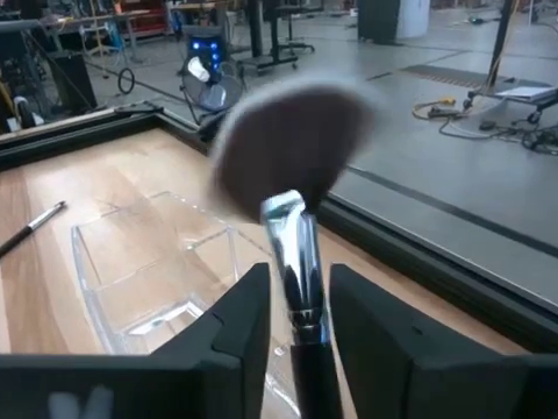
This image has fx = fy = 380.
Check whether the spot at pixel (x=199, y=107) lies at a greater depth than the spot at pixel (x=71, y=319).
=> yes
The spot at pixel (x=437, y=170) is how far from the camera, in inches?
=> 86.7
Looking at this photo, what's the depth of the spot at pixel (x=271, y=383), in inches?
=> 7.5
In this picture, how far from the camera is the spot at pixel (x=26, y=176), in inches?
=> 17.2
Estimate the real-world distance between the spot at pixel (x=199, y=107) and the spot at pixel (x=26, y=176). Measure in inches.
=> 116.5
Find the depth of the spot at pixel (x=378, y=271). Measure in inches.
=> 10.2
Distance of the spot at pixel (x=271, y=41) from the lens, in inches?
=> 179.6
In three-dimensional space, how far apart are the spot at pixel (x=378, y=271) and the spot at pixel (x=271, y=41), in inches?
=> 188.2
